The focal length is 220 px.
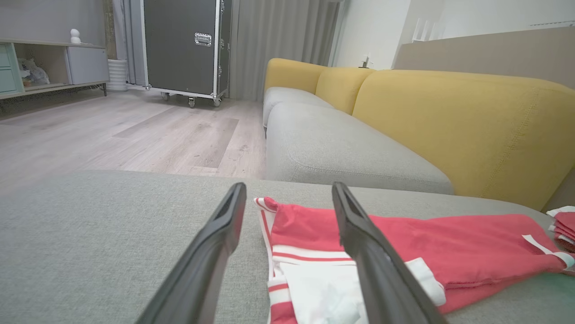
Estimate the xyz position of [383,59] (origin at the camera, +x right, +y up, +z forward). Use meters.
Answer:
(0.815, 0.947, 1.826)

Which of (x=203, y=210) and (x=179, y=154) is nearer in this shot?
(x=203, y=210)

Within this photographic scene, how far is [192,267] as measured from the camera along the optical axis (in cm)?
6.4

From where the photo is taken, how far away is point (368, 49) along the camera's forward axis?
2.125 meters

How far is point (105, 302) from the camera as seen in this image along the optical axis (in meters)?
0.162

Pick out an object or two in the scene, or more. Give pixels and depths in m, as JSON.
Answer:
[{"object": "red garment", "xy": [431, 243], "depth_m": 0.252}]

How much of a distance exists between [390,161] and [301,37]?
3.184 meters

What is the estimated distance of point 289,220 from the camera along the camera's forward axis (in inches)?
8.72

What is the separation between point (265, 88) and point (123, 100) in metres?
1.543

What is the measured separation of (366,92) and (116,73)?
2750 mm

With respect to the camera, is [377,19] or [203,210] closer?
[203,210]

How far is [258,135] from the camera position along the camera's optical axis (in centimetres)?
189.9

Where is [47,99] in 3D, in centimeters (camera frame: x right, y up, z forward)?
(-215.9, 64.9, 185.4)

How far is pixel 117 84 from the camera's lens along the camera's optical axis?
2.518 metres

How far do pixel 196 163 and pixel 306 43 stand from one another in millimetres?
2857

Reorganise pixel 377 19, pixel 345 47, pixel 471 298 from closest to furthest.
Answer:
pixel 471 298 < pixel 377 19 < pixel 345 47

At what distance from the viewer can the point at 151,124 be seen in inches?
66.29

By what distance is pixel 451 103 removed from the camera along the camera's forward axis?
30.94 inches
